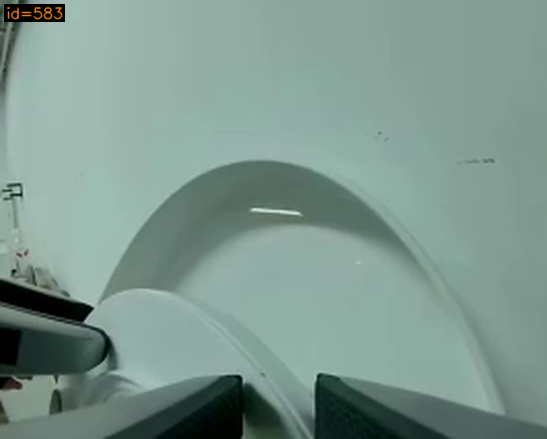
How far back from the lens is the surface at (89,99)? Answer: 644 millimetres.
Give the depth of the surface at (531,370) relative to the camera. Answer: 152 millimetres.
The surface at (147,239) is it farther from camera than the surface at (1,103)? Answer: No.
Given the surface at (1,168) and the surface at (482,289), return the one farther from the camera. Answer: The surface at (1,168).
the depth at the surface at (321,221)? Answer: 197 millimetres.
